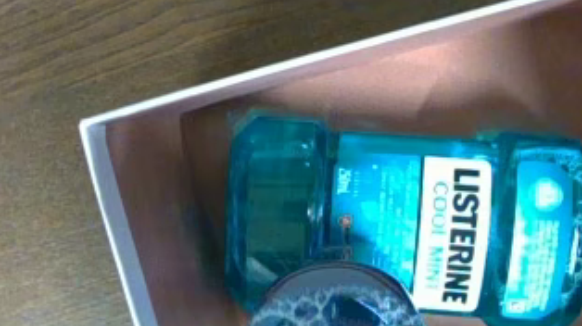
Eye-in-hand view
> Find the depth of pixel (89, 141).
About 0.174 m from the camera.
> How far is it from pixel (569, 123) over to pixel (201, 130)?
About 0.154 m.
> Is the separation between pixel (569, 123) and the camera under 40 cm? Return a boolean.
true
